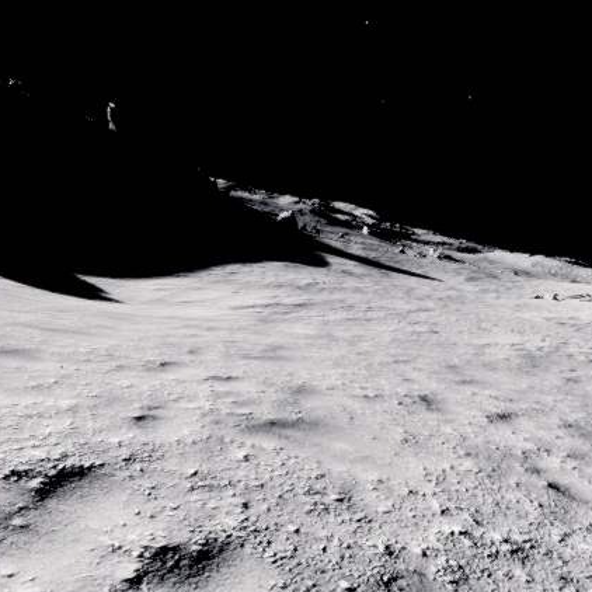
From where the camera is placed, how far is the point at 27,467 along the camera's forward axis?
2.79 m

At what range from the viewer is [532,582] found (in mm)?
2840

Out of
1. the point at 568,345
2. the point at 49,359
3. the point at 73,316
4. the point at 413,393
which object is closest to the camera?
the point at 49,359

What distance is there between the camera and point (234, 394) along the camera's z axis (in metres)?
5.56

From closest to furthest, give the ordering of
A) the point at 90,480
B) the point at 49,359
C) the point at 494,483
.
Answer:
the point at 90,480, the point at 494,483, the point at 49,359

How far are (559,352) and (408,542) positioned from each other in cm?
1525

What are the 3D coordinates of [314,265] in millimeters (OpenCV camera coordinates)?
(1997, -3363, 53637)

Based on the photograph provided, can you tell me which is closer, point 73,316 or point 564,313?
point 73,316

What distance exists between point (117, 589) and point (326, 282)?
35.4 metres

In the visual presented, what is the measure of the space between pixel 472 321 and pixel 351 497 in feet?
70.1

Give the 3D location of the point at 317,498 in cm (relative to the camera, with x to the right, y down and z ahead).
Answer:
(15, 152, 328)

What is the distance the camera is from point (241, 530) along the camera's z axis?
2.66 metres

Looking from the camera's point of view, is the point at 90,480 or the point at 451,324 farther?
the point at 451,324

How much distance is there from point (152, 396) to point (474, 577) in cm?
352

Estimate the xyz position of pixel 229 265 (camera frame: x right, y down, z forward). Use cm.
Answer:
(-608, -257, 3987)

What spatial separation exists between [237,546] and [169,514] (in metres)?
0.49

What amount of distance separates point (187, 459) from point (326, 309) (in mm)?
20295

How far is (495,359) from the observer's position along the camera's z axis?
42.7 ft

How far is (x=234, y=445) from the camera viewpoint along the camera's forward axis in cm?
390

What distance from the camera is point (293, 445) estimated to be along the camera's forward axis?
13.8ft

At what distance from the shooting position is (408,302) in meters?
29.8

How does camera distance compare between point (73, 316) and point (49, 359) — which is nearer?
point (49, 359)

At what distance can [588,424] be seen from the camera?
7.39 metres
